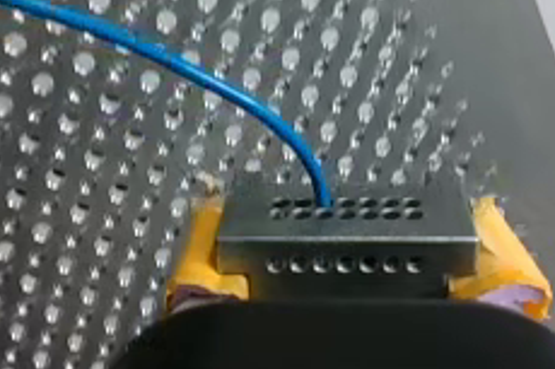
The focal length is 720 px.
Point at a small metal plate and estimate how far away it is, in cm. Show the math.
Location: (377, 247)
Endpoints: (218, 237), (473, 233)
Size in the image = √((473 − 218)² + (237 − 233)²) = 255 px
True size ≈ 4.0 cm
Depth = focal length × true size / size in the image = 720 × 4.0 / 255 = 11.3 cm
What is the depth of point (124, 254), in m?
0.35
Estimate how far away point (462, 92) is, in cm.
34.7
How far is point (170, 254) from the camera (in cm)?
35.7
